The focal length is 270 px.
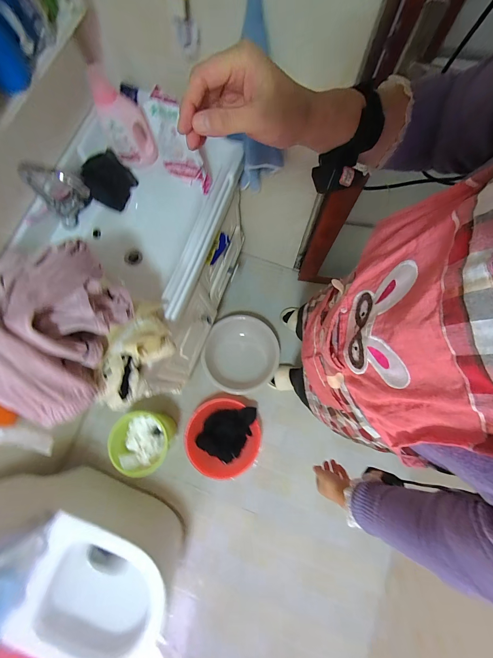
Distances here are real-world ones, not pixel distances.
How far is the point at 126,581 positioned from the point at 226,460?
552 millimetres

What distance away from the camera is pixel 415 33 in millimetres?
443

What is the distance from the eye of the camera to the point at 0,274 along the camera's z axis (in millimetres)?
463

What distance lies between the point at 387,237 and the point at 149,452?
1.256 m

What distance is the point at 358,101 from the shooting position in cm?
27.3

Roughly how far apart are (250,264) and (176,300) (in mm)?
923

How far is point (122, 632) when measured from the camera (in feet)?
2.990

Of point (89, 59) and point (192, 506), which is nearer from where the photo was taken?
point (89, 59)

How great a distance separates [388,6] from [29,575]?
1720mm

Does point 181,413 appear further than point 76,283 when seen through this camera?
Yes

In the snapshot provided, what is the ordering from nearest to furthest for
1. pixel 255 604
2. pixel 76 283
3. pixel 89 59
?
pixel 76 283
pixel 89 59
pixel 255 604

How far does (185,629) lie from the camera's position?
1.216m

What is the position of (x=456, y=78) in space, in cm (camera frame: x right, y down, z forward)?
(23.4, -27.8, 30.0)

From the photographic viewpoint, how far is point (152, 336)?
2.011ft

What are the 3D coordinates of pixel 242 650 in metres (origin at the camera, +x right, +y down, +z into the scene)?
(-0.017, 1.419, 1.188)

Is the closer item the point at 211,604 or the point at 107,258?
the point at 107,258

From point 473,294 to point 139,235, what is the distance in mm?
943

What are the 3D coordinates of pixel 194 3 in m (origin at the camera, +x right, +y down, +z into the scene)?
(-0.109, -0.674, 0.558)

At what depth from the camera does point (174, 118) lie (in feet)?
2.240

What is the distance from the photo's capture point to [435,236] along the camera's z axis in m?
0.221

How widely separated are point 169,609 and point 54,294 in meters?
1.521

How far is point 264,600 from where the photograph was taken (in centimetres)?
121.5

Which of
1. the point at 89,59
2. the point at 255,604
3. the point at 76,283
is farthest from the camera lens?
the point at 255,604
